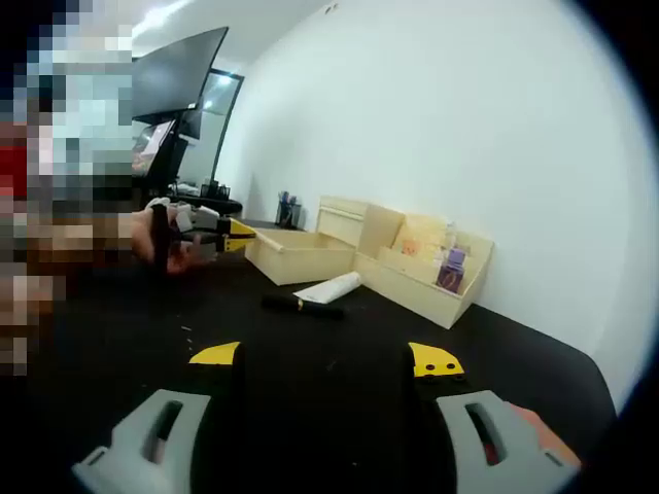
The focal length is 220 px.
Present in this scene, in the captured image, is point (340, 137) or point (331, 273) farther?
point (340, 137)

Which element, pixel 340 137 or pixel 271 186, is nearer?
pixel 340 137

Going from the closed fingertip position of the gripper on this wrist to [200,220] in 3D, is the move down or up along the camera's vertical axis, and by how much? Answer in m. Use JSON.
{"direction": "up", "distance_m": 0.091}

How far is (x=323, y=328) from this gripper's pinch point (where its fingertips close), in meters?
0.104

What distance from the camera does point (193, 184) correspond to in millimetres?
2113

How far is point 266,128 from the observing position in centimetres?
122.6

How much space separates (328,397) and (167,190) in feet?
4.251

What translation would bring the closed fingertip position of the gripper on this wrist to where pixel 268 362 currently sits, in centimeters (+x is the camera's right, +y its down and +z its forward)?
(-5.9, 3.9, 2.5)

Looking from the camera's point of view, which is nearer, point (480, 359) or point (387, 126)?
point (480, 359)

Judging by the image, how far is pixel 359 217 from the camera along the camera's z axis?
1.312ft

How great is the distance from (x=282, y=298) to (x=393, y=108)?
636mm

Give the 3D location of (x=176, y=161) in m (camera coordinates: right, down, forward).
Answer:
(-0.901, -0.507, 0.999)

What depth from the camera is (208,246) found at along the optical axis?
280 mm

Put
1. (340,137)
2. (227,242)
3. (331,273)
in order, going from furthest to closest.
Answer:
(340,137) > (331,273) > (227,242)

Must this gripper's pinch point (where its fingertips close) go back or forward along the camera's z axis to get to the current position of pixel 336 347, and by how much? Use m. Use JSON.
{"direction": "forward", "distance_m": 0.068}

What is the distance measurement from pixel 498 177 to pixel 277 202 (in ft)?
3.087

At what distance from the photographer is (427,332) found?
0.251 m

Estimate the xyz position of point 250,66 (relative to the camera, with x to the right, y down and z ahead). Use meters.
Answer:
(-0.909, -2.129, 1.799)

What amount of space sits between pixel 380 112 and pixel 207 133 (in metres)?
2.281

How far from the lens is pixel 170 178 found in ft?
3.274

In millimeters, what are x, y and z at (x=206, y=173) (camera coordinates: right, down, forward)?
(-1413, -846, 2162)

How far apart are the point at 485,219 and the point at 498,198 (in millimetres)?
61

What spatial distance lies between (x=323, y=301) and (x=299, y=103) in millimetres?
1068

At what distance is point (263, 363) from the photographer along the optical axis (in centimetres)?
15.0

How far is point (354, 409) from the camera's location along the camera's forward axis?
4.78 inches

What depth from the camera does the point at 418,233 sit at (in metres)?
0.435

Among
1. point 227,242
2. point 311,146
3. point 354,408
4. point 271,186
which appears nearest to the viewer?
point 354,408
